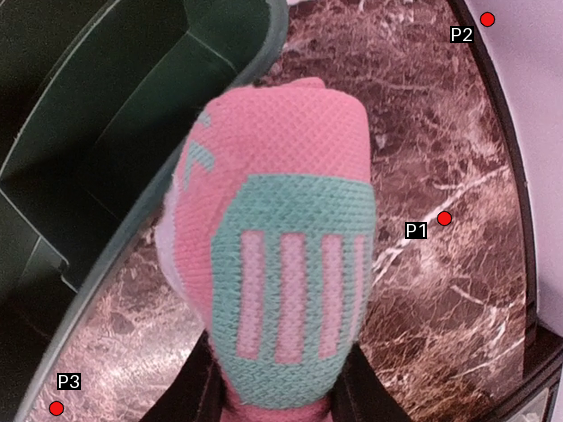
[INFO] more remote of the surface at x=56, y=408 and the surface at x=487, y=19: surface at x=487, y=19
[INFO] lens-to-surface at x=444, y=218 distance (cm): 18
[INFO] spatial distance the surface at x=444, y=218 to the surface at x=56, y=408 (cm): 33
